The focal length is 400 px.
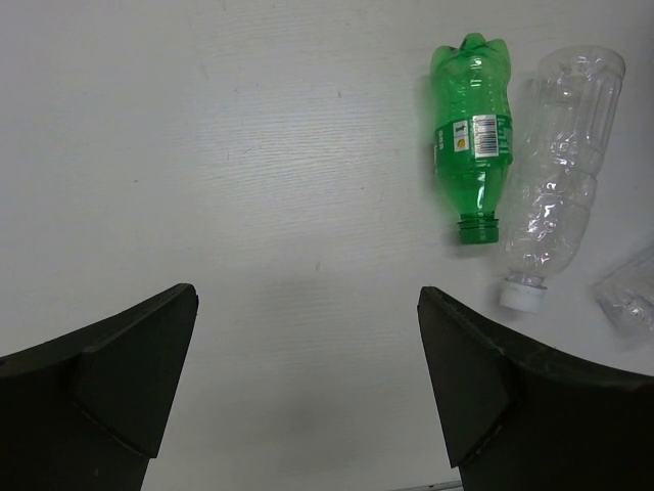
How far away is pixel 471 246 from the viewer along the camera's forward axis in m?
0.353

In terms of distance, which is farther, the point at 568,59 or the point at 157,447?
the point at 568,59

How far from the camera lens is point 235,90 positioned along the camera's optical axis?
1.140ft

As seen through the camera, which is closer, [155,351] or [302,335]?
[155,351]

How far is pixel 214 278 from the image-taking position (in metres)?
0.344

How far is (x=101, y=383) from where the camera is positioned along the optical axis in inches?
3.51

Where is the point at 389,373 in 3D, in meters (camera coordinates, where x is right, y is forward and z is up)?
(0.061, 0.348, -0.108)

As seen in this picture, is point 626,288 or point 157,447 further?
point 626,288

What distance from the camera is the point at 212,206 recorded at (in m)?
0.345

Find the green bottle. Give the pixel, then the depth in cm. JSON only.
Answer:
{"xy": [470, 143], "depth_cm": 29.6}

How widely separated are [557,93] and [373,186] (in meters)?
0.167

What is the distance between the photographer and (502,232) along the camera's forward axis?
329 millimetres

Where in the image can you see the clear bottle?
[557,174]

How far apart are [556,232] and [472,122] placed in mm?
108

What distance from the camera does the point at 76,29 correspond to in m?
0.343

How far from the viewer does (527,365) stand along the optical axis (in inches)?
2.93

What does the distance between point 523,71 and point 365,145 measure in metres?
0.160

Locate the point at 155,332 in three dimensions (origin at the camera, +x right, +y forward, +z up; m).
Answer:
(-0.048, 0.117, -0.024)

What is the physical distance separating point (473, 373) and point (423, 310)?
0.159 feet
